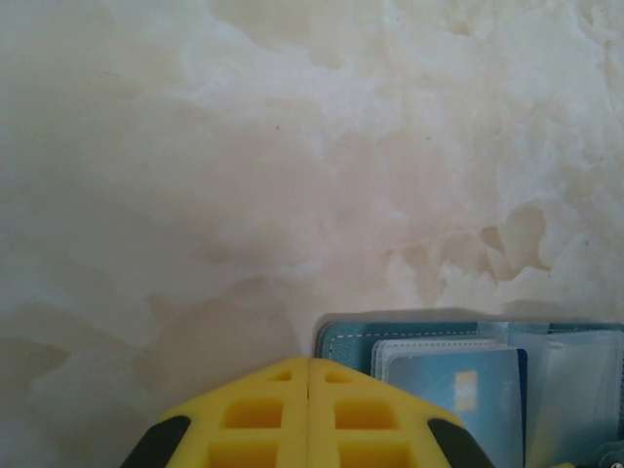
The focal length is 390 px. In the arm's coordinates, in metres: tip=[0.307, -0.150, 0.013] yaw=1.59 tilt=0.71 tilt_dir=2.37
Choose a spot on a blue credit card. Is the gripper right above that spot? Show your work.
Blue credit card: pixel (480, 385)
Where the gripper would land: (304, 374)
Gap right in the image ≈ 0.057 m
Gap up in the image ≈ -0.011 m
Image right, in the arm's axes = (cos(yaw), sin(yaw)) = (cos(1.59), sin(1.59)) = (-0.019, 1.000)
Image up, in the arm's axes = (-sin(yaw), cos(yaw)) = (-1.000, -0.019)
Move = gap right * image right + gap up * image up = 0.057 * (-0.019, 1.000) + (-0.011) * (-1.000, -0.019) = (0.010, 0.057) m
New position = tip + move = (0.307, -0.150) + (0.010, 0.057) = (0.317, -0.093) m
Length of the move = sqrt(0.010^2 + 0.057^2) = 0.058 m
Lined up (within 0.02 m)? 0.058 >= 0.02, so no
